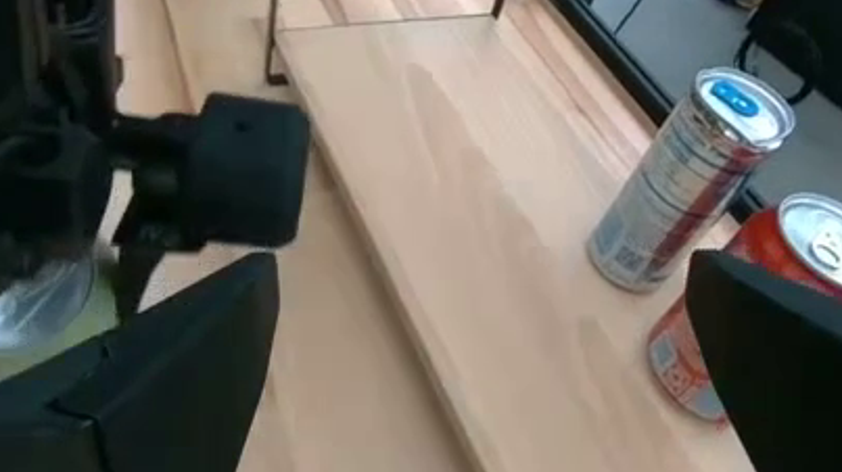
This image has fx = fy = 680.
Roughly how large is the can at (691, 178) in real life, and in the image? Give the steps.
Real size ≈ 14.1 cm
Edge pixels: (617, 285), (759, 81)
Size in pixels = √((759 - 617)² + (285 - 81)²) = 249 px
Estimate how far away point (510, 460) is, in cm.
31.7
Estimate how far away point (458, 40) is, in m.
0.556
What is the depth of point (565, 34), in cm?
68.8
